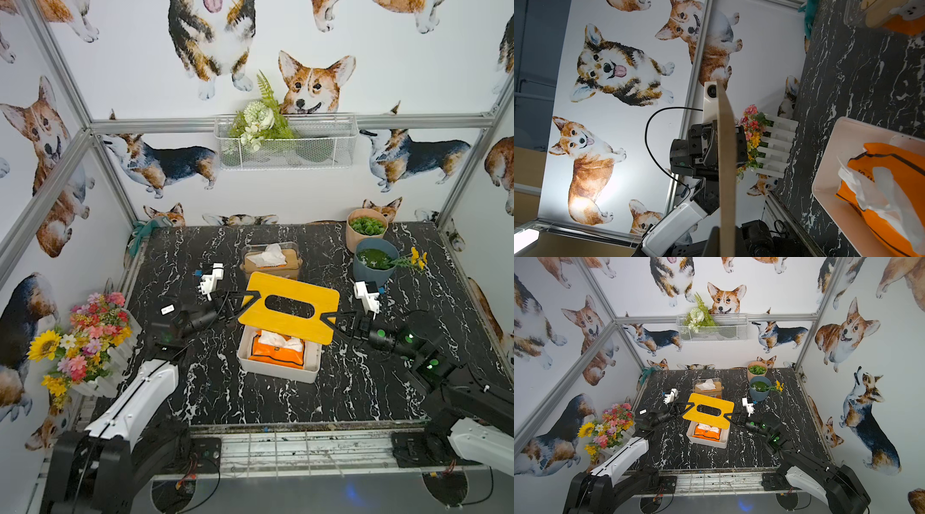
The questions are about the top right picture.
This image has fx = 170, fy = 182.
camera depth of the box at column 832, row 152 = 10.9 inches
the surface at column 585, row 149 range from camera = 29.8 inches
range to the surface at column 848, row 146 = 10.6 inches
